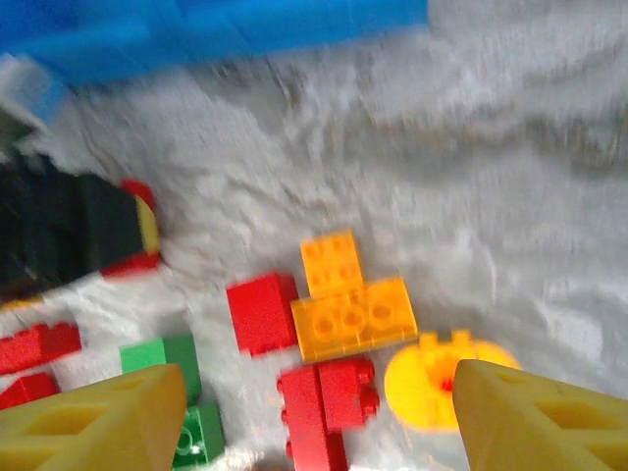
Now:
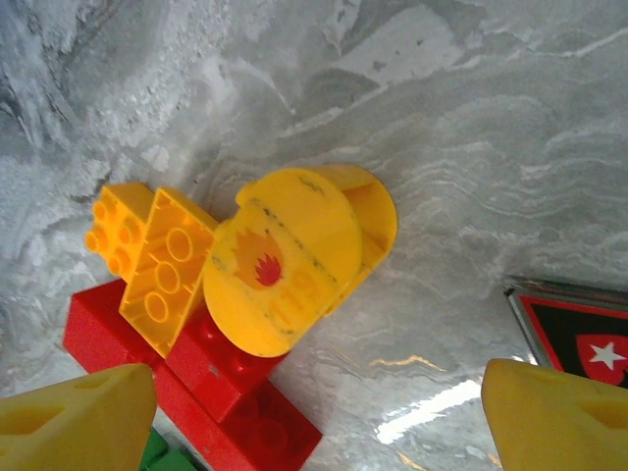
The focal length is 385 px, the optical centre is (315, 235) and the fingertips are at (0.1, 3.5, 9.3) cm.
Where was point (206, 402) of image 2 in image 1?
[328, 413]
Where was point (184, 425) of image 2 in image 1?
[293, 412]
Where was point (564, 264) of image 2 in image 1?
out of view
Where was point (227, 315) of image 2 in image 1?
[398, 383]
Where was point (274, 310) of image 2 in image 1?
[434, 406]
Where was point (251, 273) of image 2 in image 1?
[438, 377]
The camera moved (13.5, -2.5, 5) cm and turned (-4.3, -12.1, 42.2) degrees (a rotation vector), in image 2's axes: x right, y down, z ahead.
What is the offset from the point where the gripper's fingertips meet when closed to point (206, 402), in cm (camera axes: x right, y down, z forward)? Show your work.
In image 1: (328, 413)
Lens distortion: small
With the camera's turn undone = (328, 413) rotated by (4.3, 12.1, -42.2) degrees = (514, 306)
Parallax in x = 514 - 206 = 308 px
Pixels from centre = 514 - 315 = 199 px
Depth = (focal length * move right - pixels from centre * move ahead) / parallax = (385 * 13.5 - 199 * 5) / 308 = (5197.5 - 995) / 308 = 4202.5 / 308 = 13.6 cm
Right of the camera = (x - centre x) * depth / focal length = (206 - 315) * 13.6 / 385 = -3.9 cm
Down from the camera = (y - centre y) * depth / focal length = (402 - 235) * 13.6 / 385 = 5.9 cm
Offset = (right, down, depth) - fingertips = (-3.9, 5.9, 13.6) - (0.1, 3.5, 9.3) = (-4.0, 2.4, 4.3) cm
Between the fingers? no
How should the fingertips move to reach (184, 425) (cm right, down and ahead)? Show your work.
In image 1: (293, 412)
Lens distortion: small
With the camera's turn undone = (293, 412) rotated by (4.3, 12.1, -42.2) degrees = (484, 327)
Parallax in x = 484 - 184 = 300 px
Pixels from centre = 484 - 315 = 169 px
Depth = (focal length * move right - pixels from centre * move ahead) / parallax = (385 * 13.5 - 169 * 5) / 300 = (5197.5 - 845) / 300 = 4352.5 / 300 = 14.5 cm
Right of the camera = (x - centre x) * depth / focal length = (184 - 315) * 14.5 / 385 = -4.9 cm
Down from the camera = (y - centre y) * depth / focal length = (425 - 235) * 14.5 / 385 = 7.2 cm
Offset = (right, down, depth) - fingertips = (-4.9, 7.2, 14.5) - (0.1, 3.5, 9.3) = (-5.0, 3.7, 5.2) cm
Between the fingers? no
